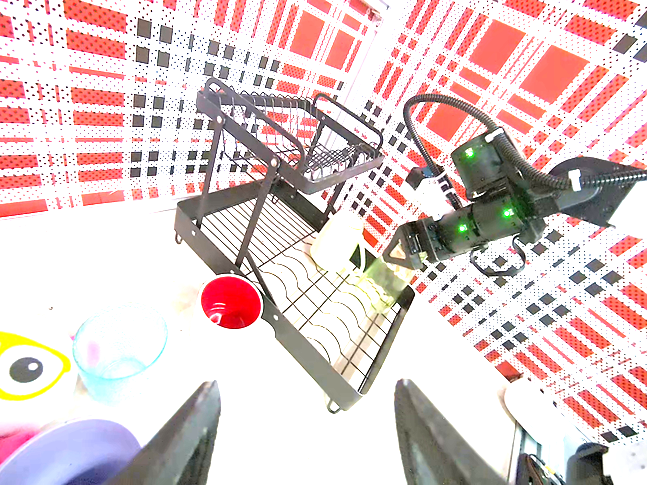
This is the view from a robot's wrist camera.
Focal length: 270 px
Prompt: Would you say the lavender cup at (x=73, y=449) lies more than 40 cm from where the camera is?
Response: no

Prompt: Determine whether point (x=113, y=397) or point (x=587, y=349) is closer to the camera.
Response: It's point (x=113, y=397).

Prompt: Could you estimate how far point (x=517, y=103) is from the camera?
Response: Close to 56.7 cm.

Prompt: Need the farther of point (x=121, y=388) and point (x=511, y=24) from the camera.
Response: Point (x=511, y=24) sits farther back.

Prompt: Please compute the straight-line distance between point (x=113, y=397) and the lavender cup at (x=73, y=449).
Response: Roughly 6.6 cm in a straight line.

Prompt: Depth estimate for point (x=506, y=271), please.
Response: Roughly 63.0 cm.

